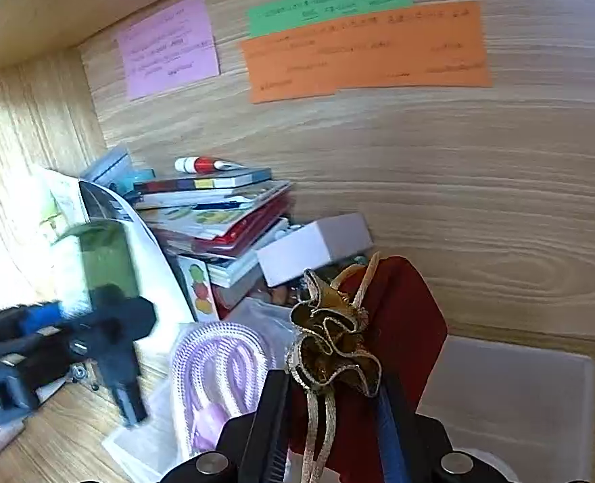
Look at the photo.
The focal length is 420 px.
Is the spot at (17, 396) located more distant from the camera compared to the spot at (256, 156)? Return a boolean.
Answer:
False
I need the actual distance from the spot at (454, 209) to the spot at (17, 396), not the on-screen one. Tell me briefly.
Answer:
Somewhere around 319 mm.
What distance separates the spot at (130, 450) from the camera? Tell me briefly.
Answer:
225 mm.
Can you tell how far the spot at (422, 120) is from the camera? Tell me briefly.
Answer:
Maybe 305 mm.
What distance separates the spot at (454, 209) from the camera? Tell me briefly.
Answer:
325 mm.
How far does the spot at (343, 327) sit from the spot at (422, 120)? Tell me briefly.
Answer:
About 236 mm.
Which would the camera see as farther away: the spot at (343, 327) or the spot at (232, 43)? Tell me briefly.
Answer:
The spot at (232, 43) is deeper.
If you measured straight from the spot at (130, 450) to the spot at (232, 43) with a ruler, what would you get? Tell me briefly.
Answer:
Estimated: 344 mm.
